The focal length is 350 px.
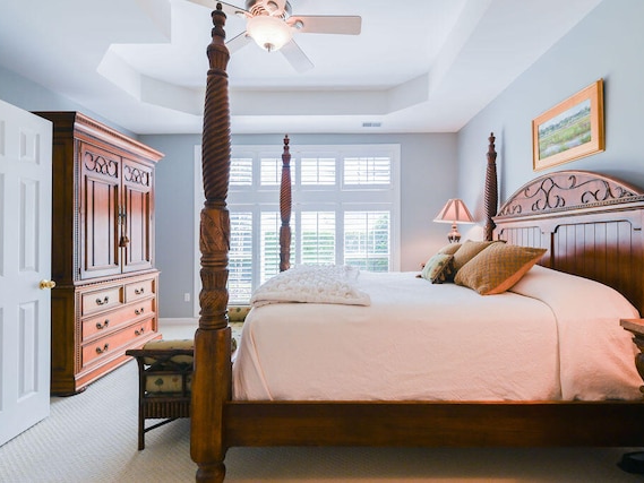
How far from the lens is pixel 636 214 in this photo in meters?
1.73

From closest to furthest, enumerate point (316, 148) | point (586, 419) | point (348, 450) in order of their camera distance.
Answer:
point (586, 419)
point (348, 450)
point (316, 148)

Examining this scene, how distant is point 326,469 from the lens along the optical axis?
1790 millimetres

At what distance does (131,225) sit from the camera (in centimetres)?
355

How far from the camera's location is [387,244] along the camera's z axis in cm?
481

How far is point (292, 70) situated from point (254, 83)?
21.1 inches

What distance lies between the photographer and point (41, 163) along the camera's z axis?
92.8 inches

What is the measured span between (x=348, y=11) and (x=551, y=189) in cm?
204

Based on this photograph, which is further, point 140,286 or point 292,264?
point 292,264

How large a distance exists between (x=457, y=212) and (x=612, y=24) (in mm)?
2172

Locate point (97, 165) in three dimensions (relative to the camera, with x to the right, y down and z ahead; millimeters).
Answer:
(-1916, -649, 3065)

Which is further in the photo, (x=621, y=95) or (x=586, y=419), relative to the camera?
(x=621, y=95)

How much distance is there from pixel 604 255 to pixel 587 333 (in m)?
0.67

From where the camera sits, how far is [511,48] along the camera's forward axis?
2637 mm

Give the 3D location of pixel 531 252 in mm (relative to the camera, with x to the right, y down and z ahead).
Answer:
(1230, 67, 2011)

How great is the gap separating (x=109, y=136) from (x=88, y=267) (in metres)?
1.16

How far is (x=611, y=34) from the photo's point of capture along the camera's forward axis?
6.66 ft

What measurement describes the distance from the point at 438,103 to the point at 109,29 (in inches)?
119

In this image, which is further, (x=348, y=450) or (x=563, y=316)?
(x=348, y=450)

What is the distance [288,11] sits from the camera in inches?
88.9

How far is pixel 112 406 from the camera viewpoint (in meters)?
2.57

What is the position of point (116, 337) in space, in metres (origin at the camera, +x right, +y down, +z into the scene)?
(-1.88, 0.88, 3.27)

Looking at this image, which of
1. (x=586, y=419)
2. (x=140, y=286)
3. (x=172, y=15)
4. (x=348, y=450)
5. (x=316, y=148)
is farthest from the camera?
(x=316, y=148)
